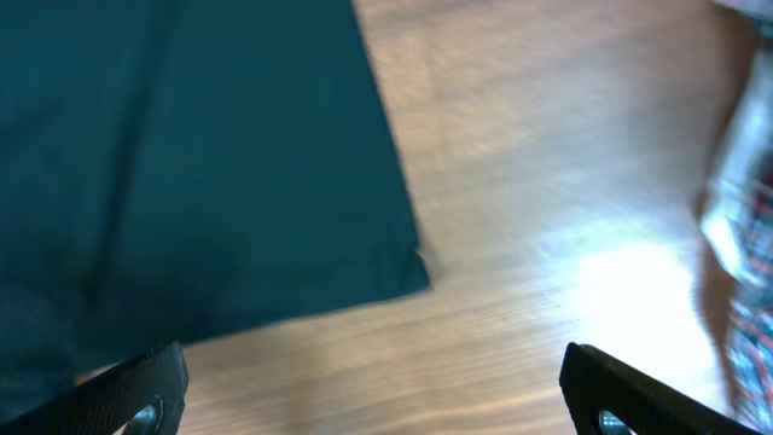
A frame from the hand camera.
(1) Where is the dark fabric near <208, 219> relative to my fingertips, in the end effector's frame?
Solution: left by 14.6 cm, down by 6.5 cm, forward by 22.0 cm
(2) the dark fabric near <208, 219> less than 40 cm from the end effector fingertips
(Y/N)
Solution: Y
